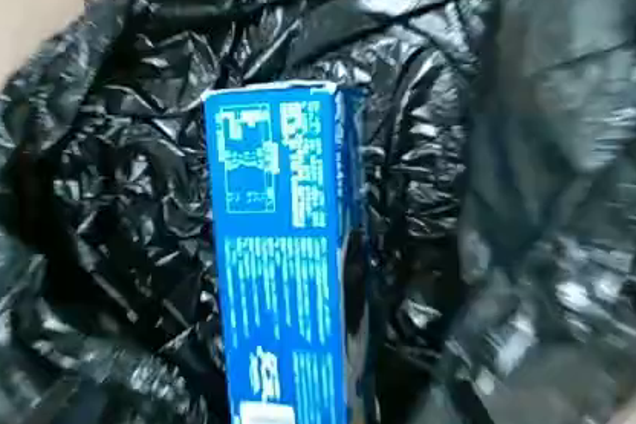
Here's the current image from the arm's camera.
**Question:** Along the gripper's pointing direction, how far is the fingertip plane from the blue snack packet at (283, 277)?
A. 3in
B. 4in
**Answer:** B

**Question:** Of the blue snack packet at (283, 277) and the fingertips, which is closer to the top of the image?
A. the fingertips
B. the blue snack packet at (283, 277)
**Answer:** B

